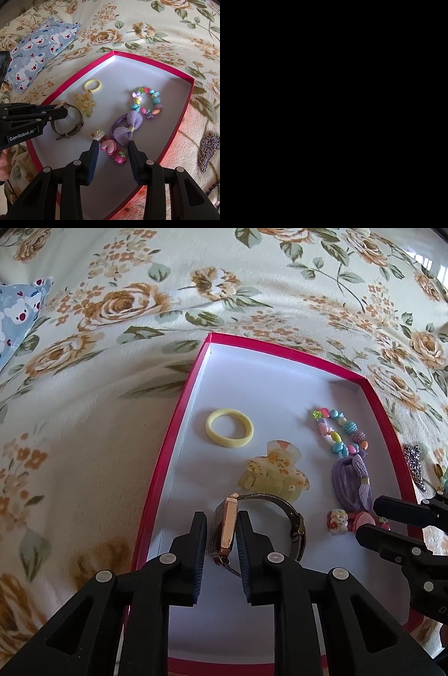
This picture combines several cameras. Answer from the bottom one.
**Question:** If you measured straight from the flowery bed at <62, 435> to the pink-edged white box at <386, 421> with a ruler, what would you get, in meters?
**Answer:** 0.348 meters

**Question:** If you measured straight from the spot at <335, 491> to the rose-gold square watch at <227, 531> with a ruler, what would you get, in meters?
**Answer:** 0.103 meters

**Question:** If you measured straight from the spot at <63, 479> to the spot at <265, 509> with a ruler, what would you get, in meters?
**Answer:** 0.173 meters

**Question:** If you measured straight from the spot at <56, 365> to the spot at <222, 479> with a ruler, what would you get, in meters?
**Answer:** 0.321 meters

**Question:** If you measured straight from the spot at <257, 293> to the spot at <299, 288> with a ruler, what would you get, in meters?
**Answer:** 0.098 meters

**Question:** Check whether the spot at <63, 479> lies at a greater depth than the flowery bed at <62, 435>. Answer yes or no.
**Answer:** no

